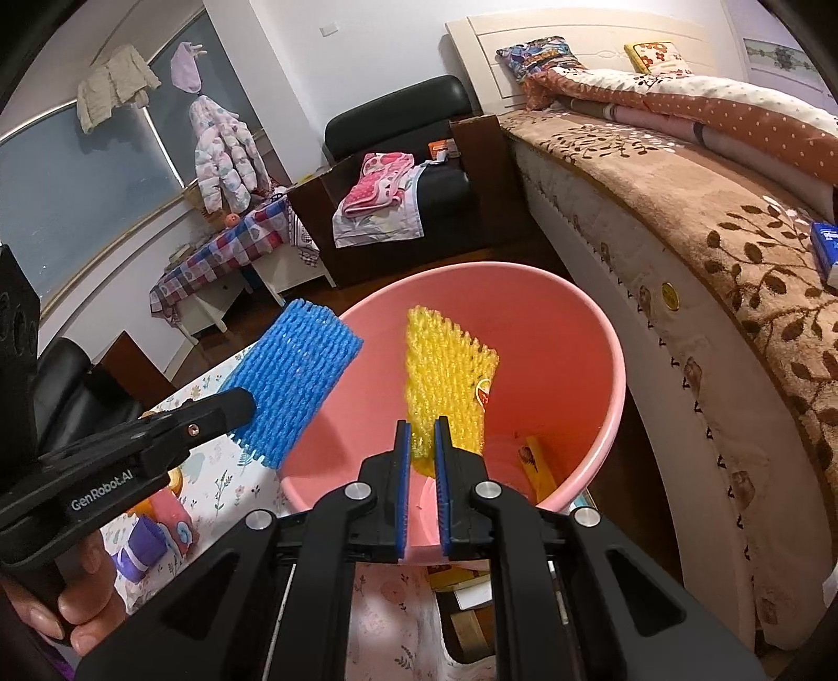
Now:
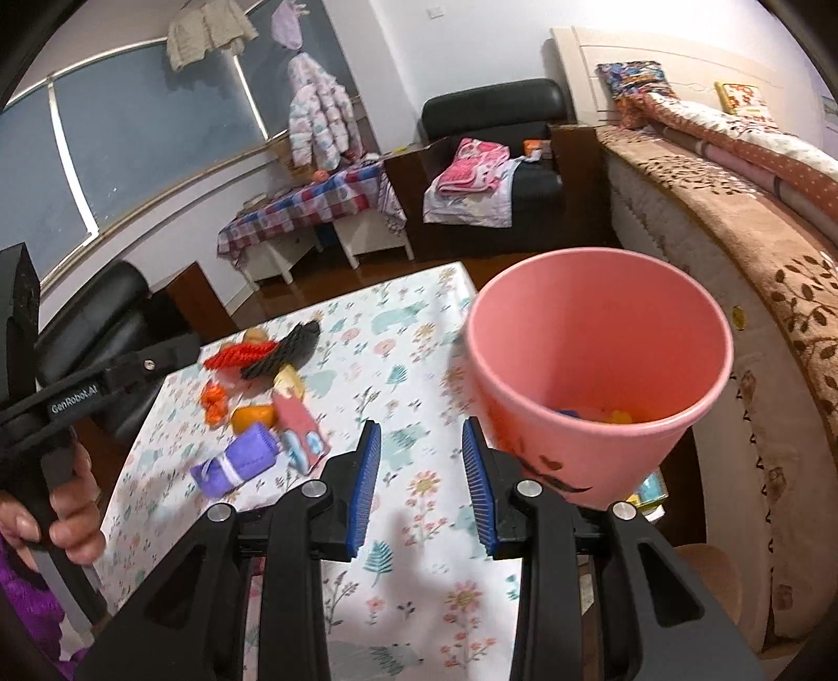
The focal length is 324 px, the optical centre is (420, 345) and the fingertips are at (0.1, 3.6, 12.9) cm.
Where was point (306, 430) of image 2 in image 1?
[175, 521]
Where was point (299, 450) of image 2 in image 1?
[172, 541]
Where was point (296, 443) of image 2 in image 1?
[168, 534]
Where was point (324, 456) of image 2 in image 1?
[193, 544]
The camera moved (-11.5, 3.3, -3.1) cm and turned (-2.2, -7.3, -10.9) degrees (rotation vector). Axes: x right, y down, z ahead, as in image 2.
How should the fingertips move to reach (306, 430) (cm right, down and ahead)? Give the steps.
Same point in image 1: (175, 521)
Lens distortion: too large to triangulate
Depth by eye ≈ 24.9 cm
Right of the camera ≈ -9.5 cm
Down from the camera ≈ 7.1 cm
From the fingertips = (right, down, depth) - fingertips = (-9.5, 7.1, 24.9) - (0.1, 3.6, 12.9) = (-9.6, 3.5, 12.0) cm
Between the fingers? no
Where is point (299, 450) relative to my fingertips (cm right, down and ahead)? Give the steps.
Same point in image 1: (172, 541)
Lens distortion: too large to triangulate
Depth by eye ≈ 23.4 cm
Right of the camera ≈ -9.6 cm
Down from the camera ≈ 8.3 cm
From the fingertips = (right, down, depth) - fingertips = (-9.6, 8.3, 23.4) - (0.1, 3.6, 12.9) = (-9.7, 4.7, 10.5) cm
Between the fingers? no
